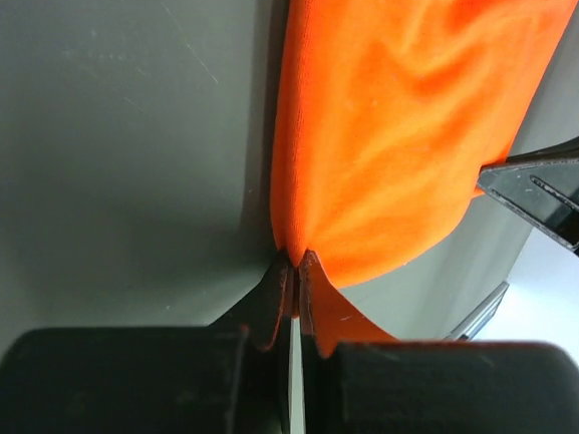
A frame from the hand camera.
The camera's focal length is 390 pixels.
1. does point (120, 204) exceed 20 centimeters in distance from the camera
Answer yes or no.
No.
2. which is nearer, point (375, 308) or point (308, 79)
point (308, 79)
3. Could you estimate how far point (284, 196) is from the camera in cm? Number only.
12.5
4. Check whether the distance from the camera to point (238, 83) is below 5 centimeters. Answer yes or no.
No.
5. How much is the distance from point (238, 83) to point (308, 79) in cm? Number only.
2.1
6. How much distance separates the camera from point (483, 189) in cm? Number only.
25.9
